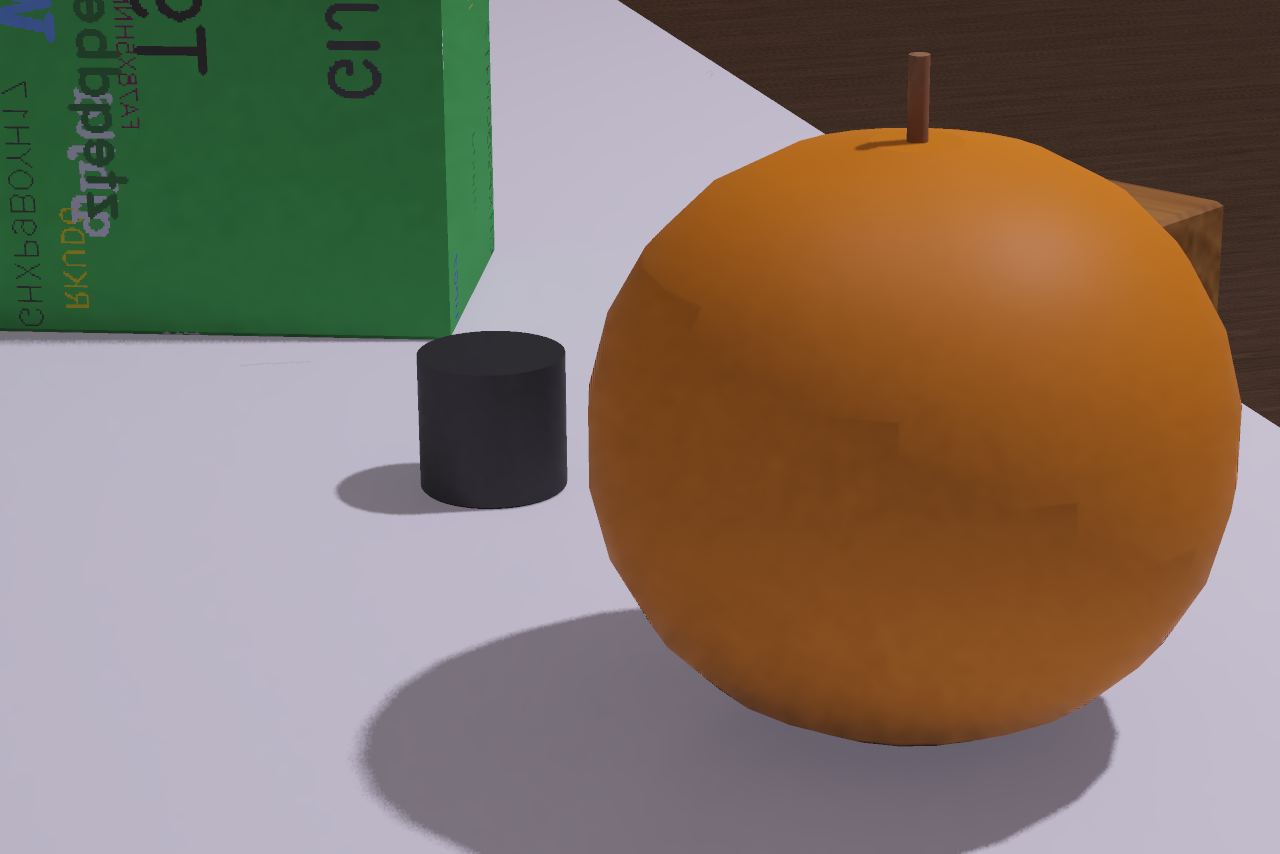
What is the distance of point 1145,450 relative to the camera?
31.8 centimetres

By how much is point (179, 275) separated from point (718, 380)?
0.679 feet

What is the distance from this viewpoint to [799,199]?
12.87 inches

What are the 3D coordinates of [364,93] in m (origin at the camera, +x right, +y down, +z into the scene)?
(-0.046, -0.056, 0.492)

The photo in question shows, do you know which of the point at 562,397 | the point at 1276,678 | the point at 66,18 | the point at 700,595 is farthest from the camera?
the point at 66,18

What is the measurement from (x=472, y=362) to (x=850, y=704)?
0.384 feet

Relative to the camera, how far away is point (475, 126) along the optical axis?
52.8cm

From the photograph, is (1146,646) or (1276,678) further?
(1276,678)

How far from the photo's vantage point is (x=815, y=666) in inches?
12.72

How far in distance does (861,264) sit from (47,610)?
13.5 cm

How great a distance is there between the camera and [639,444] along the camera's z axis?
1.076 ft

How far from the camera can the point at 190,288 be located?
506mm

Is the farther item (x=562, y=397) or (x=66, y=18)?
(x=66, y=18)

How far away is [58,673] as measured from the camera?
37.2cm

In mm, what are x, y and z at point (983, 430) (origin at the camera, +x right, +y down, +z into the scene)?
(37, 0, 310)

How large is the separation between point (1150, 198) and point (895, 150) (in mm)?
97

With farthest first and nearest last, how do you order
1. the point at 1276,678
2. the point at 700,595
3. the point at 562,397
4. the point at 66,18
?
the point at 66,18 > the point at 562,397 > the point at 1276,678 > the point at 700,595

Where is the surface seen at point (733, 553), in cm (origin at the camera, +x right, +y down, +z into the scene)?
(1.0, 1.4, 32.0)

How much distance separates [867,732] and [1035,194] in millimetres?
64

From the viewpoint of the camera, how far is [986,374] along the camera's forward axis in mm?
311

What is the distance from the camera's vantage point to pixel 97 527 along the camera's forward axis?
0.421 meters

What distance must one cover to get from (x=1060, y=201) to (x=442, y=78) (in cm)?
18.5
